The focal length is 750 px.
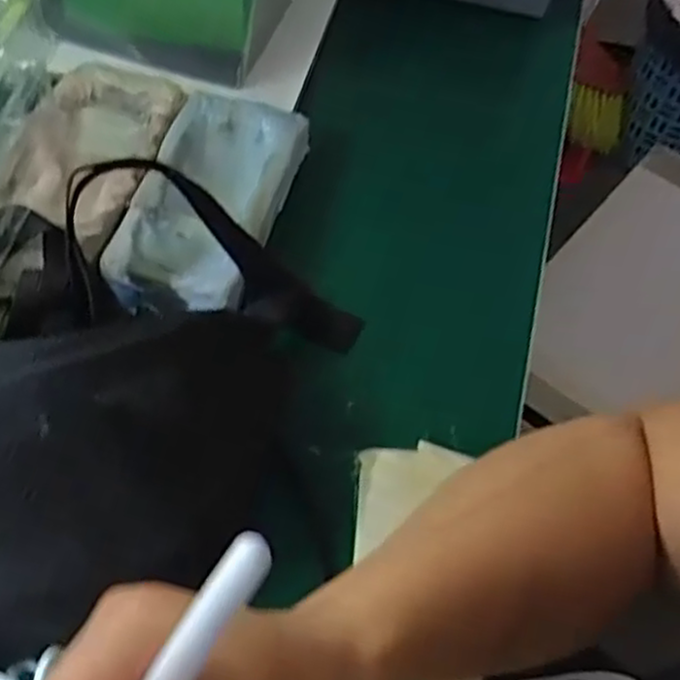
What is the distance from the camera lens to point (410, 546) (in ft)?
0.984

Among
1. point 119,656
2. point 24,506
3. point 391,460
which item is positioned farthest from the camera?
point 391,460

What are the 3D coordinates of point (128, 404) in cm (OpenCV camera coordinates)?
(-9.4, 2.9, 31.4)

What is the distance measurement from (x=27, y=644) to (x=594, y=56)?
1475 millimetres

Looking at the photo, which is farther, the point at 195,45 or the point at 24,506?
the point at 195,45

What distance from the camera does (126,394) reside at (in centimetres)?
31.5

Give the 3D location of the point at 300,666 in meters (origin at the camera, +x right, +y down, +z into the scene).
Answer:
(-0.013, 0.100, 0.221)

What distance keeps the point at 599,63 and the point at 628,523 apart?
1.325 m

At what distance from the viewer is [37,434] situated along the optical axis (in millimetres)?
292

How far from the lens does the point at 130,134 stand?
0.481m

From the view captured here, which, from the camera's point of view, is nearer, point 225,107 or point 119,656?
point 119,656

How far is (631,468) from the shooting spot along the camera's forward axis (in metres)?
0.350

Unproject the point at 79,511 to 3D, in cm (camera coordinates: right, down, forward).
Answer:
(-11.1, 7.3, 29.7)

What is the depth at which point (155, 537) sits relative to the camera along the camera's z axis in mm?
312

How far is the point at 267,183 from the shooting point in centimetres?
46.1

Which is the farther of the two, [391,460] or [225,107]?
[225,107]

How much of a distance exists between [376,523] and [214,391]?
0.355ft

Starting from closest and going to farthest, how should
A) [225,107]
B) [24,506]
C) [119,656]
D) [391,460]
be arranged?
[119,656], [24,506], [391,460], [225,107]

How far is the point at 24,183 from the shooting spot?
43.9cm

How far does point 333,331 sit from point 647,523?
0.190m

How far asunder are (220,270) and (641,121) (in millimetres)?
1164

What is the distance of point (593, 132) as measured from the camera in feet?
4.565
